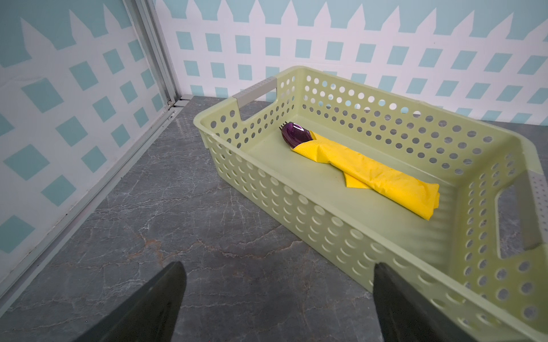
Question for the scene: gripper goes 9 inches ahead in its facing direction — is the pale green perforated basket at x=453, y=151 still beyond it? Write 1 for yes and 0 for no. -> 0
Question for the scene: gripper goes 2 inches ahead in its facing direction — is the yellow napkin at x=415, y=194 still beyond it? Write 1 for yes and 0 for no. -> 1
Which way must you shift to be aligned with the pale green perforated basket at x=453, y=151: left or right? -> Right
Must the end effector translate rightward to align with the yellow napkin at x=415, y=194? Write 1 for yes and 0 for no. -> 1
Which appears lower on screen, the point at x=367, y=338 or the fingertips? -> The point at x=367, y=338
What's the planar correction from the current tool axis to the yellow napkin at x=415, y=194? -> 6.4 inches right, 1.6 inches down
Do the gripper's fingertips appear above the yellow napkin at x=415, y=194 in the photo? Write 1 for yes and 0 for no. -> 0
